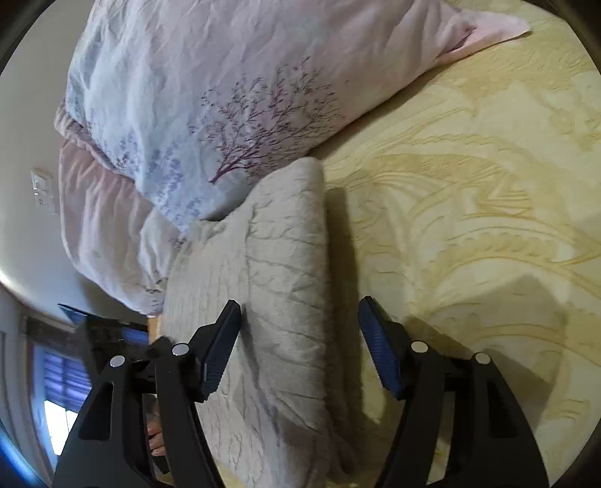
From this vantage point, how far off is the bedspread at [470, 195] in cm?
About 8.9 centimeters
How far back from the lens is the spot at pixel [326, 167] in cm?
About 17.7 centimeters
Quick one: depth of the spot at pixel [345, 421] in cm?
About 9.5 centimeters
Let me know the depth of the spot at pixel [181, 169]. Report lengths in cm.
About 19.1 centimeters
